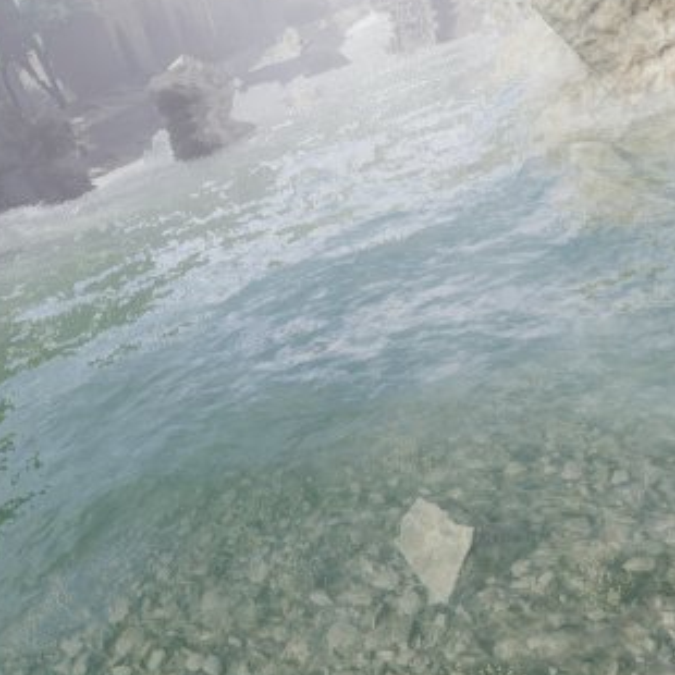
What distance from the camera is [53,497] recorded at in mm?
7300

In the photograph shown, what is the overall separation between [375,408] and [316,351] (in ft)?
6.93

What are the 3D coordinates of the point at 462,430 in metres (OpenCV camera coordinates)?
(1.07, 0.84, 6.26)

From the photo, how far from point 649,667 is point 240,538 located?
3.11 metres

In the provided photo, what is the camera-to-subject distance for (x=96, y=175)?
29.8m

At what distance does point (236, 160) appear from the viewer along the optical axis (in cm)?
2333

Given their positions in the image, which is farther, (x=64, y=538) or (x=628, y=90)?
(x=628, y=90)

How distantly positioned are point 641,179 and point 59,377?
835cm

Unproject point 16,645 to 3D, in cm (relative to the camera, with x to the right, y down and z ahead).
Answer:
(-269, 258, 529)

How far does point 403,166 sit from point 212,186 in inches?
331

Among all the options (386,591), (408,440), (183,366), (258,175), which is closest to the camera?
(386,591)

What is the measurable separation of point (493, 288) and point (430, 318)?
1.09m

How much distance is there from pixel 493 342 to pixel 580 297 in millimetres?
1661

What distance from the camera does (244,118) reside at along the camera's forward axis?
1223 inches

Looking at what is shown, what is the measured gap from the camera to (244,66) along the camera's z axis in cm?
6001

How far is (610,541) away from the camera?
4616mm

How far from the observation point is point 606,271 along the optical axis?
9628 mm

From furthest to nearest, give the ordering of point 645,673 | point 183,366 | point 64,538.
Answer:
point 183,366
point 64,538
point 645,673

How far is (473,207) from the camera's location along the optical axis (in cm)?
1275

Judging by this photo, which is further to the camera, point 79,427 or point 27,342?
point 27,342

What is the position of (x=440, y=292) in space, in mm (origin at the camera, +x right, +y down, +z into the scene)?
(1349, -557, 9926)

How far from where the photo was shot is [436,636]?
4.28 m

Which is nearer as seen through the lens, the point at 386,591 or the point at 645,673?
the point at 645,673
